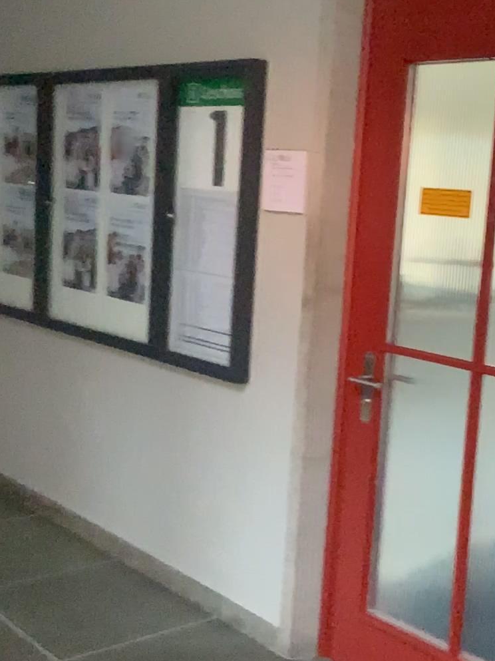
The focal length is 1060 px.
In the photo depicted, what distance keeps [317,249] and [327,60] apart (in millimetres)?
598

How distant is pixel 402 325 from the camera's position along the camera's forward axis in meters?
4.14

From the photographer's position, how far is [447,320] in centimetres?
407

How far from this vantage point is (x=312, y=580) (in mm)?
3563

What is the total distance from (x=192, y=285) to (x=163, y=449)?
688 mm

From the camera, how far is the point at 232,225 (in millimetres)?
3732

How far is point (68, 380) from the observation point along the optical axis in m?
4.71

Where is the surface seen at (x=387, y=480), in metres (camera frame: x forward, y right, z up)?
(3.55, 0.47, -0.50)

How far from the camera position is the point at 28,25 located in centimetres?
488

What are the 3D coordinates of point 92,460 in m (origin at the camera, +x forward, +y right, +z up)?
(4.59, -0.66, -0.55)

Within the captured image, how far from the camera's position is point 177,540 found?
415 centimetres

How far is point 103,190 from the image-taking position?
4.41 m

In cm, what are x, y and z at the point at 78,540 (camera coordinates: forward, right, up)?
(459, -72, -90)

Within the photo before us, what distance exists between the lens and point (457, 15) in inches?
120
